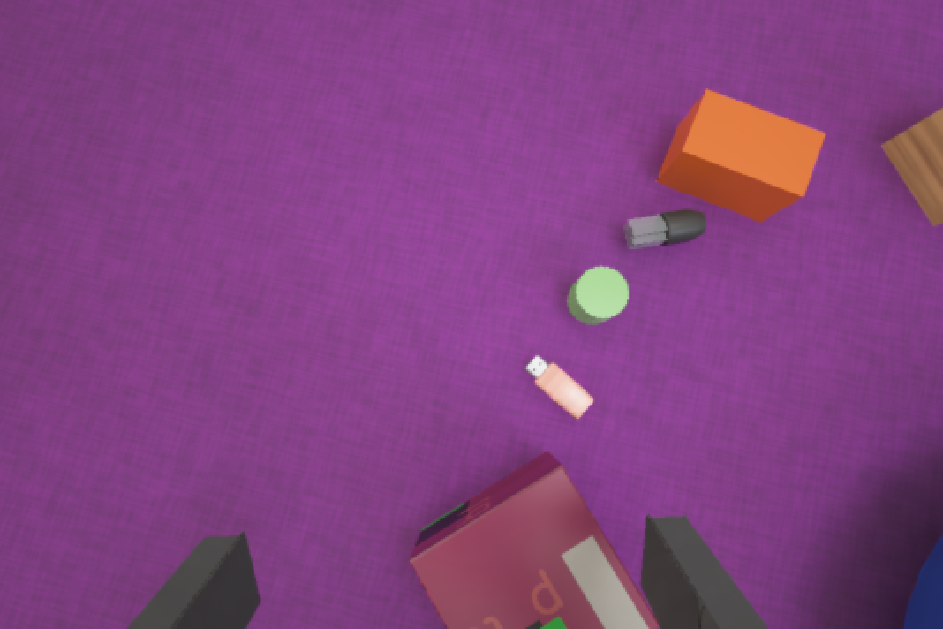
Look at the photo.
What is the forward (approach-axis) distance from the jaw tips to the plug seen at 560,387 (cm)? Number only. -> 7.2
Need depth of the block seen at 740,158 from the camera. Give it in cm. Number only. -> 17.0
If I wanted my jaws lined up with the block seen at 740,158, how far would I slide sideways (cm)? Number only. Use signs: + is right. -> +11.7
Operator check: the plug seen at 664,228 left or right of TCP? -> right
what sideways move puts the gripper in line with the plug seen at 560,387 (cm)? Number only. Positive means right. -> +4.5
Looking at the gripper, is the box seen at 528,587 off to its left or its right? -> right
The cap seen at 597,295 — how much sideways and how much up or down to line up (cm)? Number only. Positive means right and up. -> [+5.9, +6.1]
